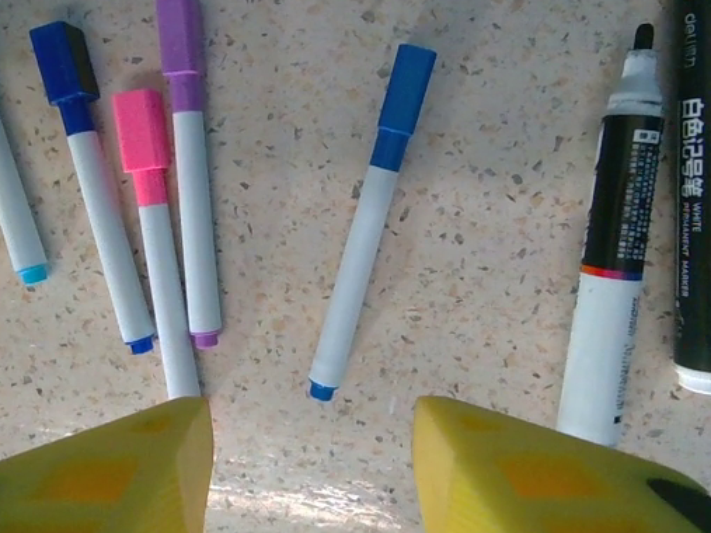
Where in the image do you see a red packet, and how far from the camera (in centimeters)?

I can't find the red packet in this picture.

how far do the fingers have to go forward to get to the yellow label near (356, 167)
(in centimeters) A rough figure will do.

I don't see the yellow label anywhere in the frame.

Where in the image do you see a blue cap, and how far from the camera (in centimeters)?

(403, 101), 15 cm

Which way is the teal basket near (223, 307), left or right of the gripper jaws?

The camera can't see the teal basket from here.

